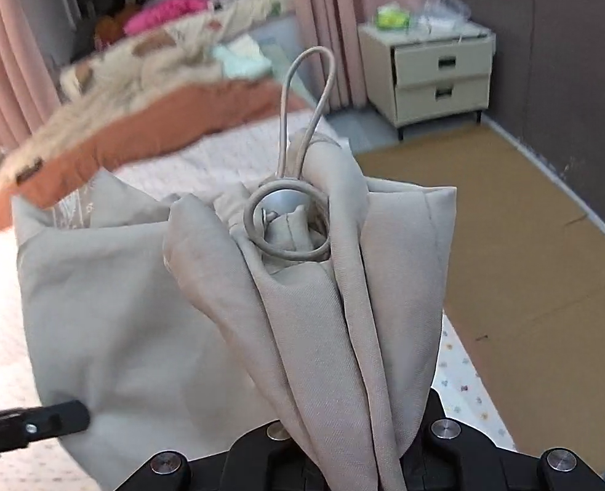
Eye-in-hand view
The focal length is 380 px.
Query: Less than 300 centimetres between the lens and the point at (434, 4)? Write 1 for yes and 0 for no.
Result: 1
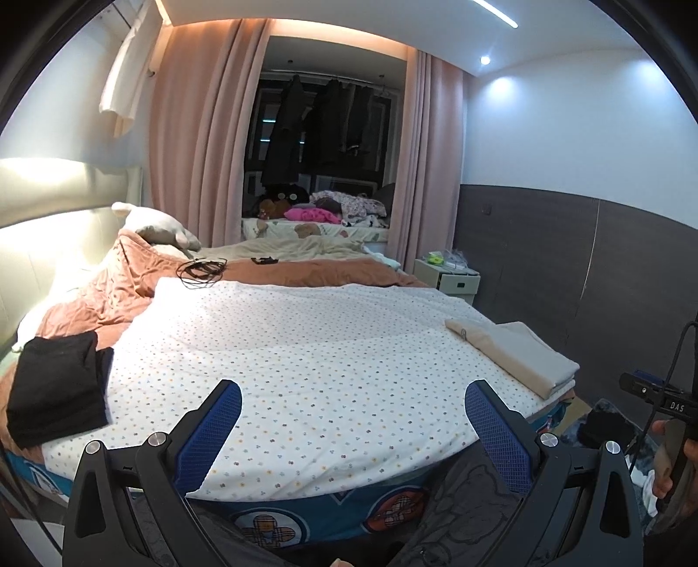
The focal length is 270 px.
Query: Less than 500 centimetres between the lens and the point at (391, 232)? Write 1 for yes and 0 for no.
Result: 1
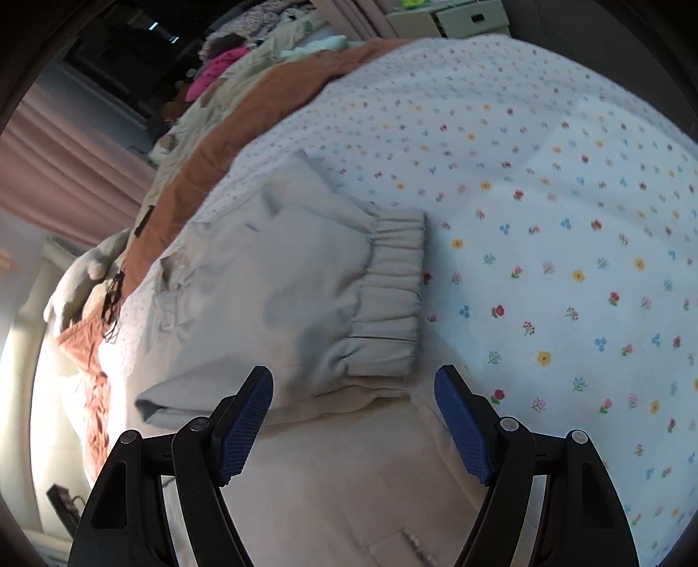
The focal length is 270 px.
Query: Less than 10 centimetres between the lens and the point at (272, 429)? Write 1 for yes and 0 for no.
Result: 0
